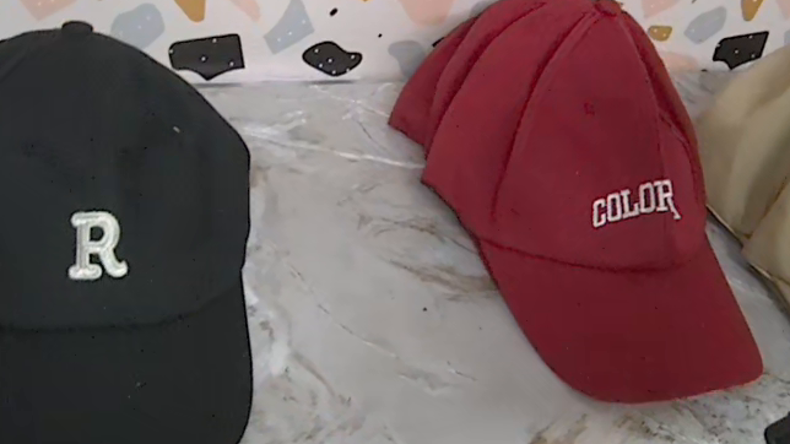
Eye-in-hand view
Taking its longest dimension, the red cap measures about 10.4 inches.
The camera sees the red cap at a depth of 19.5 inches.
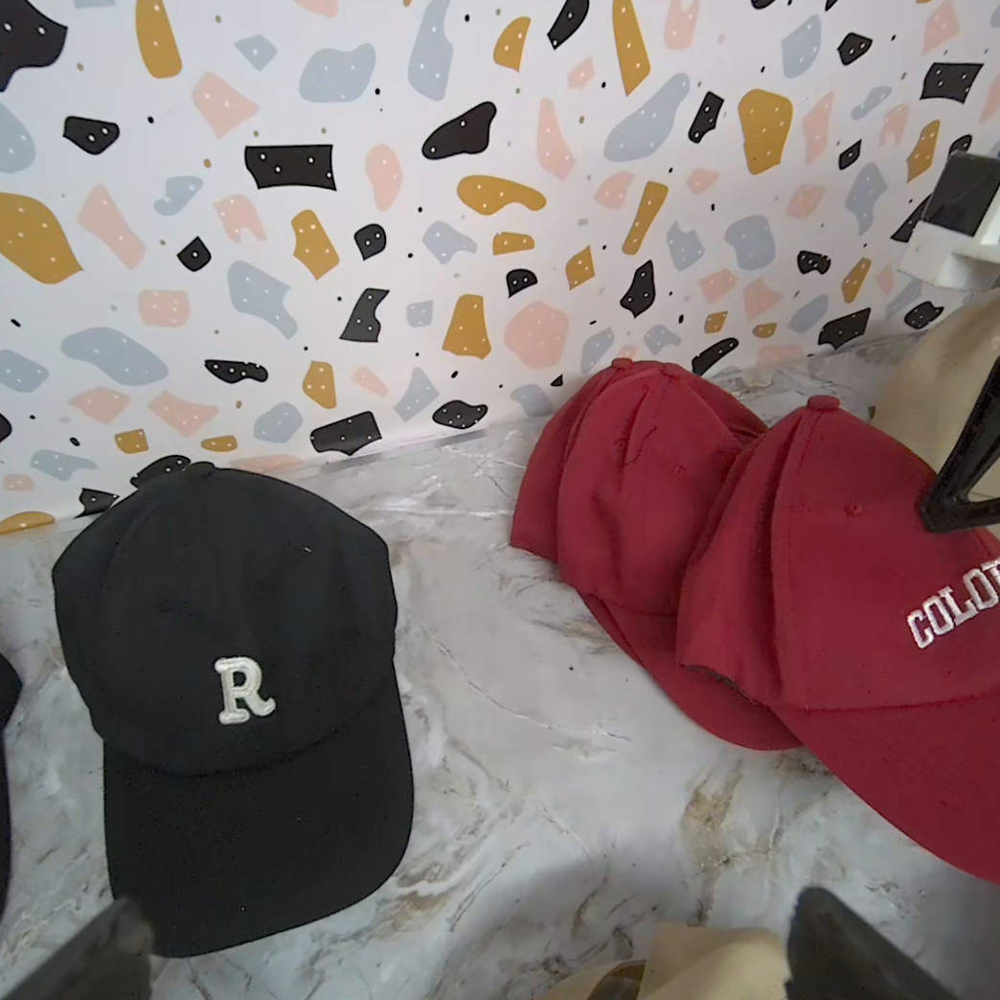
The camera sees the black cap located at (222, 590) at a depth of 12.8 inches.
